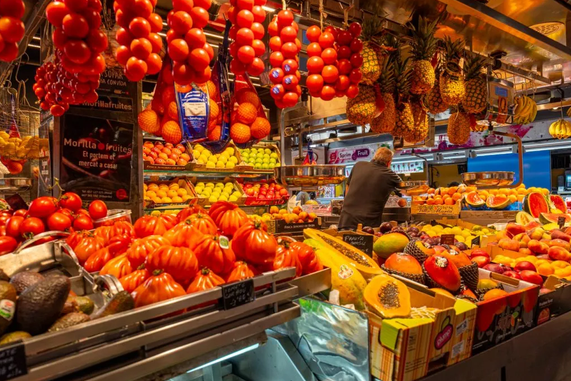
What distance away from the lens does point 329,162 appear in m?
14.8

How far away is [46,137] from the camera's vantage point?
2.69 metres

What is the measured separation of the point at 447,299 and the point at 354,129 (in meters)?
9.97

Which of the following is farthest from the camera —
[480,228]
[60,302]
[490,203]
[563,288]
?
[490,203]

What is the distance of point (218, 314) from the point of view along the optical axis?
1.12 metres

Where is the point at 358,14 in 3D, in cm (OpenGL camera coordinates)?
(60, 145, -314)

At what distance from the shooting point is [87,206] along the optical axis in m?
2.58

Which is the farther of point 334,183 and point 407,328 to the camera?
point 334,183

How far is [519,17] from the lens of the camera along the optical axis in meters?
4.01

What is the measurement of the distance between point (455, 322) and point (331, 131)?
1094 centimetres

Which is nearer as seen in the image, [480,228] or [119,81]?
[119,81]

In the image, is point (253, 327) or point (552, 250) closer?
point (253, 327)

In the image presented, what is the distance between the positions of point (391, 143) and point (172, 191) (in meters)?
8.54

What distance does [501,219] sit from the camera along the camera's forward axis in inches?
188

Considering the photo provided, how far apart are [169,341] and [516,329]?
5.49 feet

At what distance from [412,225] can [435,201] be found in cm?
145

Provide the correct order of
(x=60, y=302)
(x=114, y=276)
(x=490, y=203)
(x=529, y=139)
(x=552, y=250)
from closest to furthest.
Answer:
1. (x=60, y=302)
2. (x=114, y=276)
3. (x=552, y=250)
4. (x=490, y=203)
5. (x=529, y=139)

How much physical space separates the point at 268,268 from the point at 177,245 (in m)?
0.35

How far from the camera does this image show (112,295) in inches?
42.2

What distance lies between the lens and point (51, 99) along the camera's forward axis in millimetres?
2191

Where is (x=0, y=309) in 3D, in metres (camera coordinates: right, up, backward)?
(-0.68, -0.28, -0.92)

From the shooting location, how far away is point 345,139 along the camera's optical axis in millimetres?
6659

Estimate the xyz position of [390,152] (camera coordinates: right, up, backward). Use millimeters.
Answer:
(1383, 497, -5030)
